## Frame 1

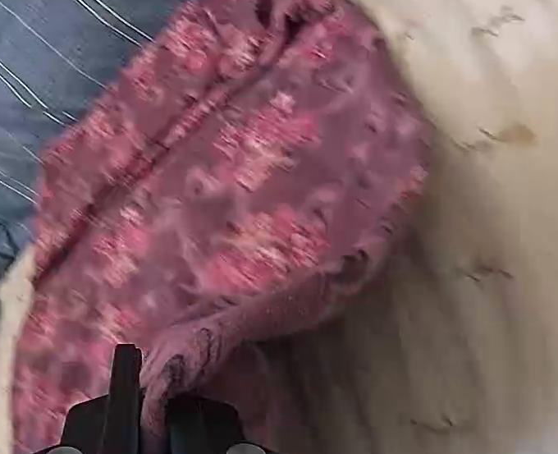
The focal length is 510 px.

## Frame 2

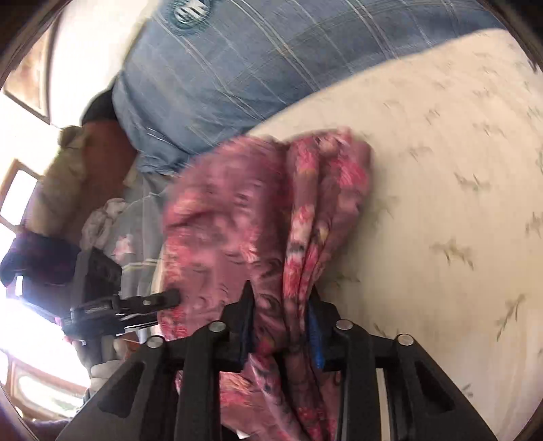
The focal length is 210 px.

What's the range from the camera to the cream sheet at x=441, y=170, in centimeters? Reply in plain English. Roughly 9.4 cm.
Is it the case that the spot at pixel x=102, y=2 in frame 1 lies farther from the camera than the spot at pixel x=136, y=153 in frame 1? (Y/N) Y
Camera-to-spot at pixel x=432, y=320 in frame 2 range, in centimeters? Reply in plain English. 7.1 cm or so.
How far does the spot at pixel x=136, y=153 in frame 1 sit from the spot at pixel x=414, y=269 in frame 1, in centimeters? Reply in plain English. 27.4 cm
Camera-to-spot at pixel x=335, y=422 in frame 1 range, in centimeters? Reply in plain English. About 19.2 cm.
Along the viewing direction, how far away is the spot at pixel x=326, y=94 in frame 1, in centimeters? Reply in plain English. Roughly 26.5 cm from the viewpoint.
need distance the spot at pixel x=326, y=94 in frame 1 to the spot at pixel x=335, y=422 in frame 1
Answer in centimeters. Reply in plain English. approx 16.3 cm
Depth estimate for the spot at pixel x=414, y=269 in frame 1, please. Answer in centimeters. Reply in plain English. It's roughly 19.7 cm from the lens.
